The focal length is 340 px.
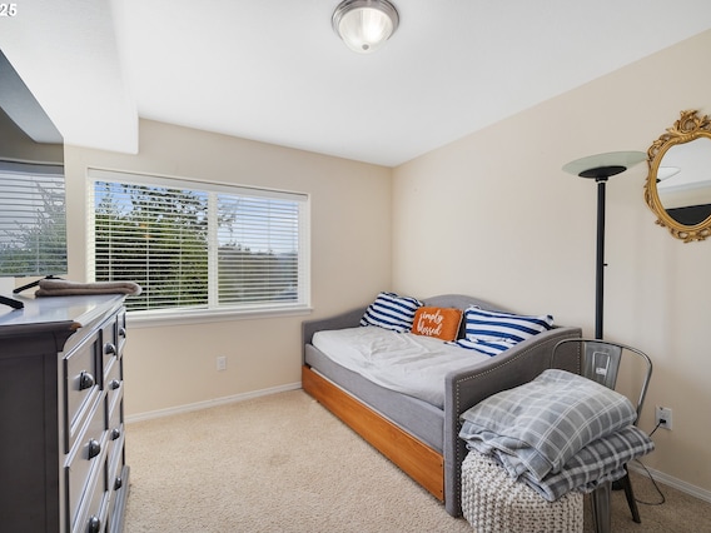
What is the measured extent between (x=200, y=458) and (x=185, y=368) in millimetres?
899

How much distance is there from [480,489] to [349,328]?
2.23 m

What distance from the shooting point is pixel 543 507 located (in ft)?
4.25

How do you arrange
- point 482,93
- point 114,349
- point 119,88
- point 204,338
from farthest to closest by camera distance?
point 204,338 → point 482,93 → point 119,88 → point 114,349

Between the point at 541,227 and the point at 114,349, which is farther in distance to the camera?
the point at 541,227

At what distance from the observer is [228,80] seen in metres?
2.19

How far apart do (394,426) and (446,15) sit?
7.30ft

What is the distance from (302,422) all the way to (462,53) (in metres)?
2.73

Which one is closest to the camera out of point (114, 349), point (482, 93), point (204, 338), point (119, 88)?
point (114, 349)

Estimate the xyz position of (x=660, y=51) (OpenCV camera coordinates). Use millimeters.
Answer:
(1717, -1208, 1890)

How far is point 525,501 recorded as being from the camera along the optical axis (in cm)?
132

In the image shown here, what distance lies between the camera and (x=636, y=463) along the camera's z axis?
2010mm

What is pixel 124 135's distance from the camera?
2368 millimetres

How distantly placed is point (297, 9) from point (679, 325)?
2.58m

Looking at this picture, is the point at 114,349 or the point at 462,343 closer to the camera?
the point at 114,349

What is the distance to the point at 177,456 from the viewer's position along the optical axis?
223cm

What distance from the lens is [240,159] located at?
10.3 feet

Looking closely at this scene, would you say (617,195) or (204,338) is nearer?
(617,195)

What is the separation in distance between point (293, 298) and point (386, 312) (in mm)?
963

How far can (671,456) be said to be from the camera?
187 cm

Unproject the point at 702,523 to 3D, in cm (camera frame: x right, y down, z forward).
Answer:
(165, 122, 159)

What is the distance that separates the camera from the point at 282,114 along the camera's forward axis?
2.65 meters

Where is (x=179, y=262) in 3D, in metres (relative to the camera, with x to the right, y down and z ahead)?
(-1.51, -0.04, 2.95)
